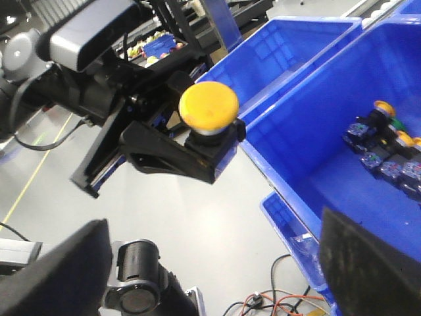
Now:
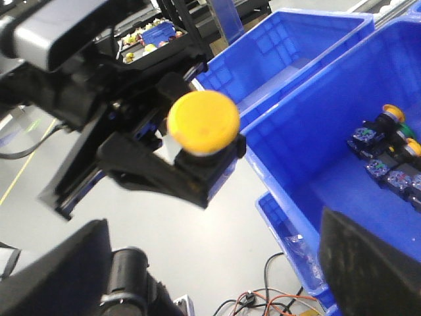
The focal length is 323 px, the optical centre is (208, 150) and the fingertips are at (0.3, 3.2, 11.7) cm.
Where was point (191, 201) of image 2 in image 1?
[201, 179]
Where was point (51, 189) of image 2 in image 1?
[82, 170]
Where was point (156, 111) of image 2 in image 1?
[166, 105]
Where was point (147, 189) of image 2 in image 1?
[163, 172]
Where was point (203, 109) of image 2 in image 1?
[208, 95]
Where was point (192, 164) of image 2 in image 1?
[200, 145]
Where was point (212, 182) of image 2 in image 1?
[218, 159]
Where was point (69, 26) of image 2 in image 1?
[94, 33]
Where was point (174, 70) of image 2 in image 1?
[181, 69]
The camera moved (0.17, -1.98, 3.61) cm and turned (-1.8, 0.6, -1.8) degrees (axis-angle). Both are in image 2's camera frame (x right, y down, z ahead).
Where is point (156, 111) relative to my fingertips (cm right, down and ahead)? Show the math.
Same point in image 1: (166, 105)
Lens distortion: small
Without the rotation = (166, 105) rotated by (1.8, -0.6, 1.8) degrees = (164, 93)
Shift in y = 93 − 111 = -18 px
Pixels from centre = 93 − 150 = -57 px
Depth = (focal length × move down − pixels from centre × move ahead) ÷ shift = (323 × (-1.98) − (-57) × 3.61) ÷ (-18) = (-639.54 − (-205.77)) ÷ (-18) = -433.77 ÷ (-18) = 24.1 cm
Right of the camera = (x − centre x) × depth ÷ focal length = (156 − 208) × 24.1 ÷ 323 = -3.9 cm
Down from the camera = (y − centre y) × depth ÷ focal length = (111 − 150) × 24.1 ÷ 323 = -2.9 cm
Offset = (right, down, depth) − fingertips = (-3.9, -2.9, 24.1) − (0.3, 3.2, 11.7) = (-4.2, -6.1, 12.4) cm
Between the fingers? no
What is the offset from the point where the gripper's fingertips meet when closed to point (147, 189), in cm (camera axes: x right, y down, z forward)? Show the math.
Same point in image 1: (163, 172)
Lens distortion: small
Without the rotation = (163, 172) rotated by (1.8, -0.6, 1.8) degrees = (159, 160)
Shift in y = 160 − 189 = -29 px
Pixels from centre = 160 − 150 = 10 px
Depth = (focal length × move down − pixels from centre × move ahead) ÷ shift = (323 × (-1.98) − 10 × 3.61) ÷ (-29) = (-639.54 − 36.1) ÷ (-29) = -675.64 ÷ (-29) = 23.3 cm
Right of the camera = (x − centre x) × depth ÷ focal length = (147 − 208) × 23.3 ÷ 323 = -4.4 cm
Down from the camera = (y − centre y) × depth ÷ focal length = (189 − 150) × 23.3 ÷ 323 = 2.8 cm
Offset = (right, down, depth) − fingertips = (-4.4, 2.8, 23.3) − (0.3, 3.2, 11.7) = (-4.7, -0.4, 11.6) cm
Between the fingers? no
